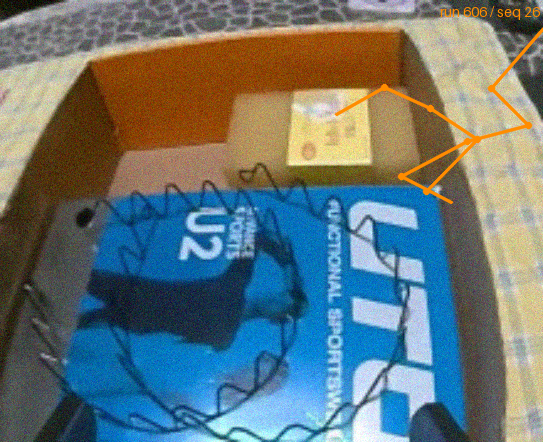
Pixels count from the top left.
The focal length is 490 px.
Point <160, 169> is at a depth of thirty-nine centimetres.
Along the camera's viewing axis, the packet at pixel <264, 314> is twenty-three centimetres out.
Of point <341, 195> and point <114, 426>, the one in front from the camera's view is point <114, 426>.
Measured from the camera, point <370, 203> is twenty-six centimetres away.
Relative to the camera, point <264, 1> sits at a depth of fifty-seven centimetres.
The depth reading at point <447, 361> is twenty centimetres.
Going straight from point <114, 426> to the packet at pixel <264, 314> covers nine centimetres.
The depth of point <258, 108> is thirty-three centimetres.
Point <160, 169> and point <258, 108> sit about eleven centimetres from each other.
